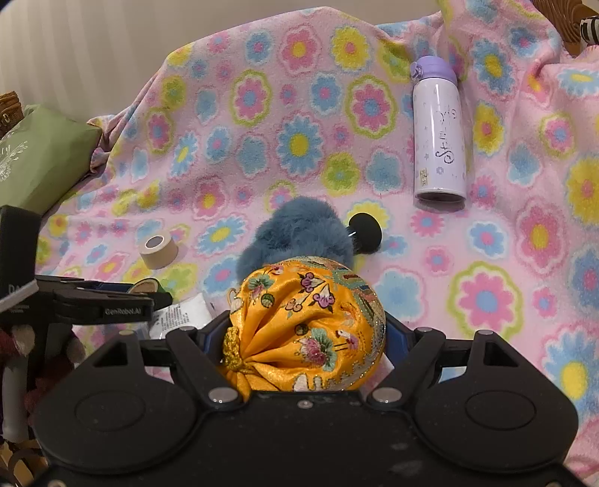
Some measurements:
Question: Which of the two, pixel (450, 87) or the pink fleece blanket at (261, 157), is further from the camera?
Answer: pink fleece blanket at (261, 157)

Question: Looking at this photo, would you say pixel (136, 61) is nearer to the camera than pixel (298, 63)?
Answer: Nope.

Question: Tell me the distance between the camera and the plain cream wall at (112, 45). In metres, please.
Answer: 0.355

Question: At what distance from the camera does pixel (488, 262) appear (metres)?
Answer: 0.215

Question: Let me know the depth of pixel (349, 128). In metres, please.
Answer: 0.330

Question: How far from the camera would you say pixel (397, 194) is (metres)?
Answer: 0.332

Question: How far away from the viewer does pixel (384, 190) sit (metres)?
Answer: 0.337

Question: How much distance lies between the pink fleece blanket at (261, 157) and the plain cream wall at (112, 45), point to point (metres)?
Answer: 0.452

